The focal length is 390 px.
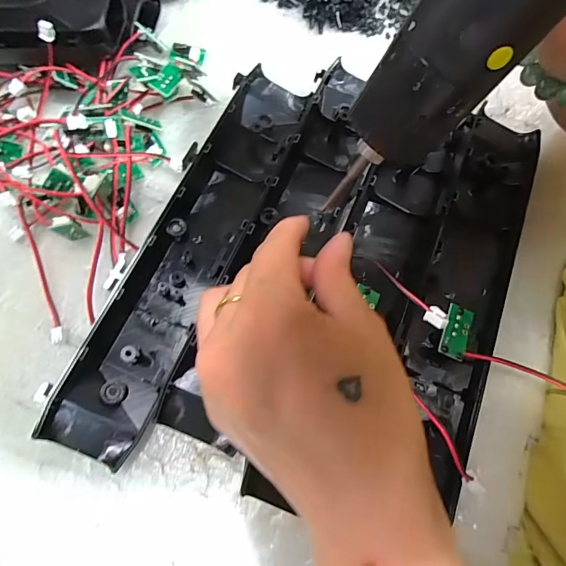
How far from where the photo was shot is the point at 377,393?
0.13 metres

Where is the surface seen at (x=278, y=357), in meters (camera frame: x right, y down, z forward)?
(-0.001, 0.023, 0.122)

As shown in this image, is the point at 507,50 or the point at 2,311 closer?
the point at 507,50

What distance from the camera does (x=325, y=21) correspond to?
1.074 ft

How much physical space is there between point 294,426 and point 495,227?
203 millimetres

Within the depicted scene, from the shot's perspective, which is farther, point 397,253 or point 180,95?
point 180,95

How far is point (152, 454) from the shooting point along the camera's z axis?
21.8cm

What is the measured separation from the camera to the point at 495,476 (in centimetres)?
21.4

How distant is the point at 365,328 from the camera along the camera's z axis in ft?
0.48

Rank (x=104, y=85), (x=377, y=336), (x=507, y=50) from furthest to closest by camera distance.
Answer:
(x=104, y=85) → (x=377, y=336) → (x=507, y=50)

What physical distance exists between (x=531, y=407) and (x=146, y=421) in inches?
8.58

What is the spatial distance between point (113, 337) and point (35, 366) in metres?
0.05

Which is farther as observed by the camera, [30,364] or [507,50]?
[30,364]

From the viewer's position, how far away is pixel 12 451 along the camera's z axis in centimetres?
21.9

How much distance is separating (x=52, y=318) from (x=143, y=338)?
2.32 inches

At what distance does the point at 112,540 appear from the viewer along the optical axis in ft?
0.86

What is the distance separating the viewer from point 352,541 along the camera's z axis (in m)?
0.12

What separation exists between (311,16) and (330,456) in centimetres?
34.9

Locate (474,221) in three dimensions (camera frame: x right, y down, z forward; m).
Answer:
(0.124, -0.040, 0.254)

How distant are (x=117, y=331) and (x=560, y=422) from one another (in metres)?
0.26

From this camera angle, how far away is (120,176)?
0.27 meters

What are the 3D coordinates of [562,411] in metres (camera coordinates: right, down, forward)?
(0.157, 0.072, 0.220)

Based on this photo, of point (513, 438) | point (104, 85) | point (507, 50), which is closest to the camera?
point (507, 50)
